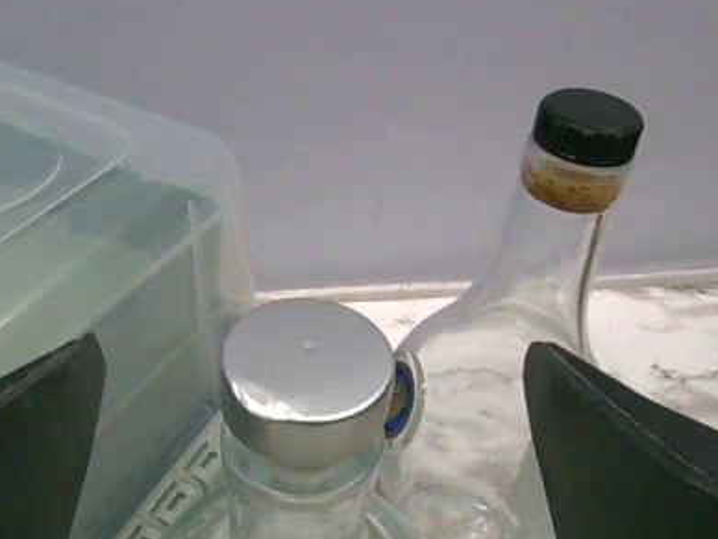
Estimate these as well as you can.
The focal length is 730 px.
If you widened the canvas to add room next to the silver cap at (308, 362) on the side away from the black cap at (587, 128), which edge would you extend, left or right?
left
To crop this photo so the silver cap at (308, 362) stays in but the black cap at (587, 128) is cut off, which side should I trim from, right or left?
right
